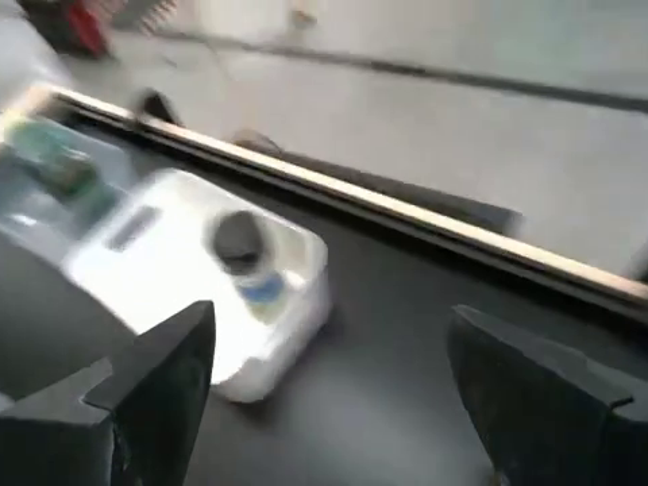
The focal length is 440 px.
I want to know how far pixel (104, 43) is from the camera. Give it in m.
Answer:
2.500 meters
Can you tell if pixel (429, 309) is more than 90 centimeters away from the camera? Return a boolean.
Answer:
False
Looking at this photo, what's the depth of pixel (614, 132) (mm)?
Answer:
1552 millimeters
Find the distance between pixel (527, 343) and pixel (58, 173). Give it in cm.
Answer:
47.5 centimeters
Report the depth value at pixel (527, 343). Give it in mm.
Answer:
84 millimeters
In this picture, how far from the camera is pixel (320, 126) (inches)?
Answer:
72.8 inches
